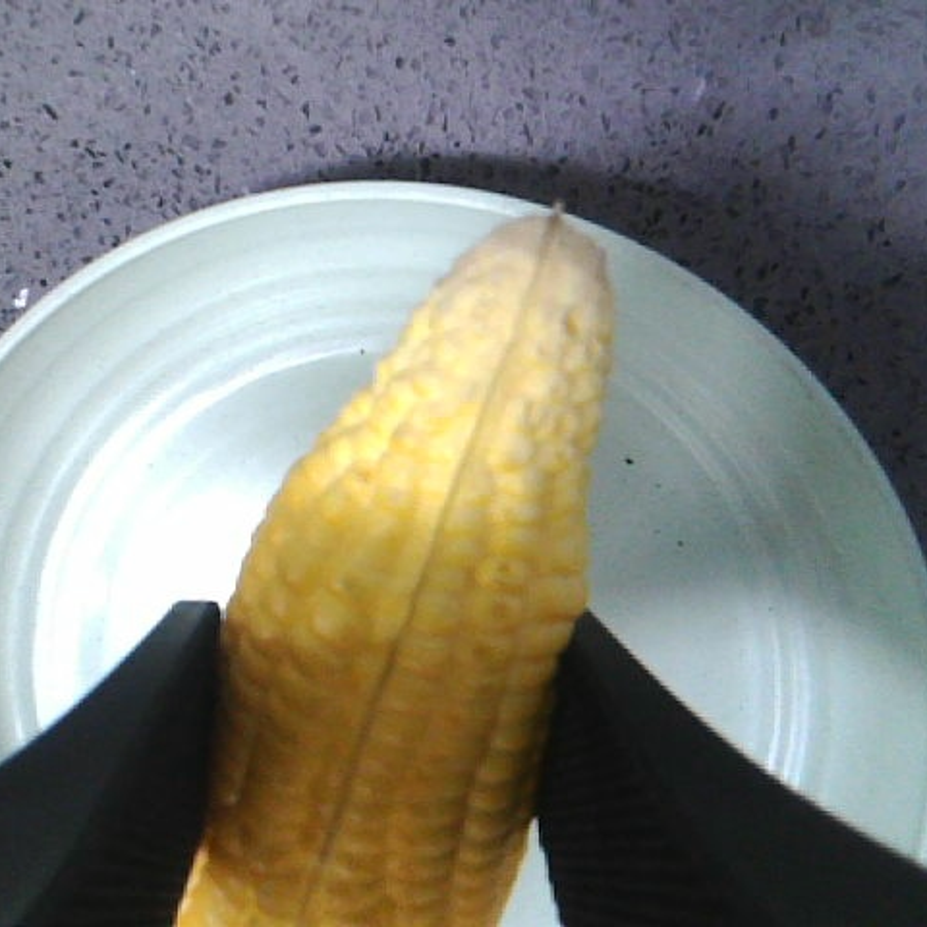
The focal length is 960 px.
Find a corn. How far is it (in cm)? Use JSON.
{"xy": [410, 597], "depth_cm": 9.6}
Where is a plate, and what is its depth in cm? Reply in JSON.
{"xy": [93, 481], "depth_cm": 19.3}
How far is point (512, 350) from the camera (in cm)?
10.0
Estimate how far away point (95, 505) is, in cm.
19.5
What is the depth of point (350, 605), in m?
0.097
